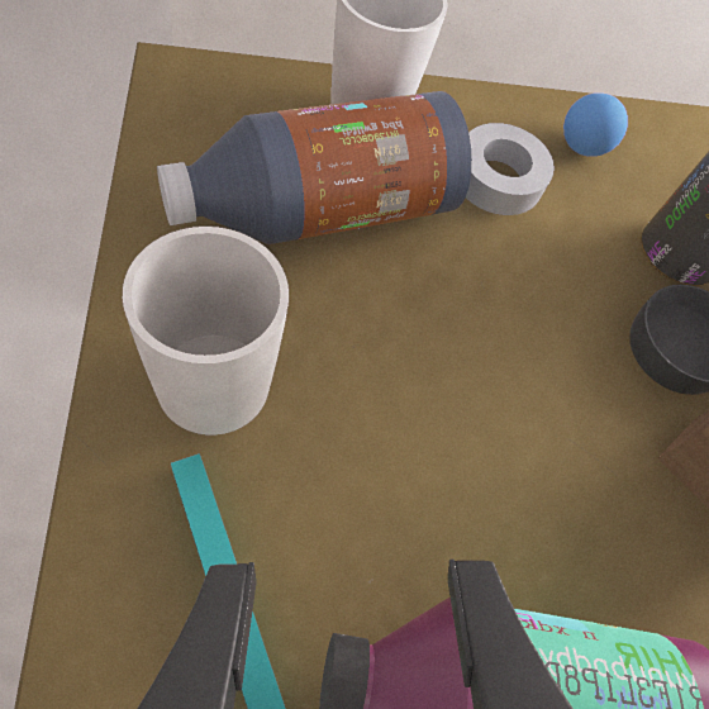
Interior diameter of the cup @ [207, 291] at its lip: 57 mm
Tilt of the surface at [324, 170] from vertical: 50 degrees
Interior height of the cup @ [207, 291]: 78 mm
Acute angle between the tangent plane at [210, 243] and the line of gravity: 1 degree
